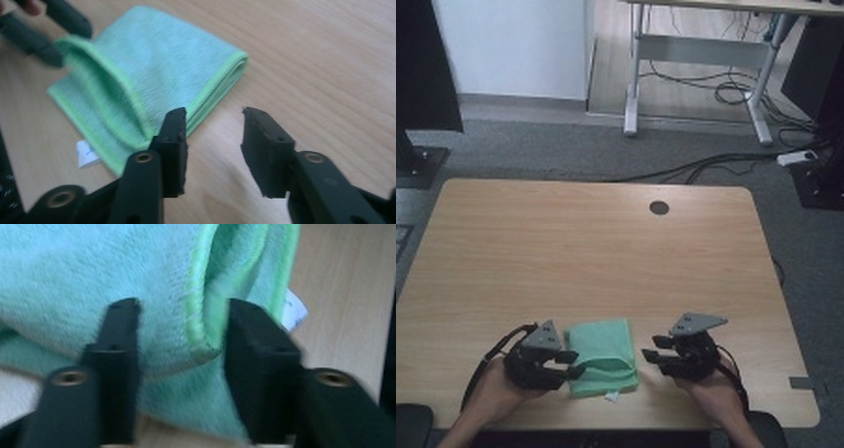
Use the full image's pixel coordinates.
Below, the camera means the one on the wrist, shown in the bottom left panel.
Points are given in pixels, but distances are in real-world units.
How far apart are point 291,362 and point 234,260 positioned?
78 millimetres

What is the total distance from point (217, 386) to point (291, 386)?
0.044 meters

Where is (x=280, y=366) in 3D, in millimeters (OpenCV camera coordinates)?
(18, 7, 77)

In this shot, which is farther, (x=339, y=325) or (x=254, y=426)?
(x=339, y=325)

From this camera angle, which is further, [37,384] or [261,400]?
[37,384]

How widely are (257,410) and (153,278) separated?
2.19 inches

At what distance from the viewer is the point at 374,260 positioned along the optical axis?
0.206 metres

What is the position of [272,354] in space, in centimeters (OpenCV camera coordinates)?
(1.6, 0.4, 7.6)

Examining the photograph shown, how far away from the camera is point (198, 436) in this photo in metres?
0.134

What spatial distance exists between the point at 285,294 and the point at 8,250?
11.4 cm

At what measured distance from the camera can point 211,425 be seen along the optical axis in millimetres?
122

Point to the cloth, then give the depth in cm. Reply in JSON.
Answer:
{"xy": [129, 248], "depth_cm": 12.3}

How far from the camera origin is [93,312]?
0.338 ft

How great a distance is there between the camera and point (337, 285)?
190 mm

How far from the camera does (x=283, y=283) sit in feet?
0.515

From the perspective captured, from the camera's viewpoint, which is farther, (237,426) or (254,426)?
(237,426)

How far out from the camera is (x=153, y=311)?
0.329ft

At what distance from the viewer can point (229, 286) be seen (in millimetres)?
132
